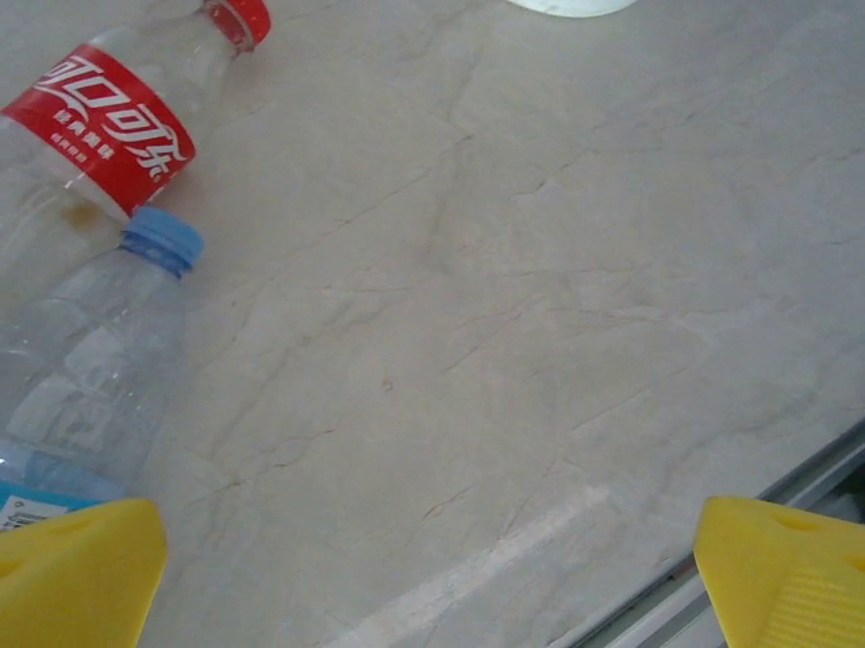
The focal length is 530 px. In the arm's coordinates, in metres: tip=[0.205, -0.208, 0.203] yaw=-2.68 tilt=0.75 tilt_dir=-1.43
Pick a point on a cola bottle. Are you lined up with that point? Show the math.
Cola bottle: at (110, 122)
Going straight down, the gripper lands at: (322, 482)
Offset right in the picture ≈ -0.098 m
Offset up in the picture ≈ 0.145 m
Picture right, in the arm's axes = (cos(yaw), sin(yaw)) = (cos(-2.68), sin(-2.68)) = (-0.895, -0.445)
Picture up, in the arm's axes = (-sin(yaw), cos(yaw)) = (0.445, -0.895)
Move = offset right · picture right + offset up · picture up = -0.098 · (-0.895, -0.445) + 0.145 · (0.445, -0.895) = (0.152, -0.086) m
New position = tip + move = (0.205, -0.208) + (0.152, -0.086) = (0.357, -0.294) m
Distance to move = √(0.152² + (-0.086)²) = 0.175 m
Lined up (within 0.02 m)? 0.175 ≥ 0.02, so no
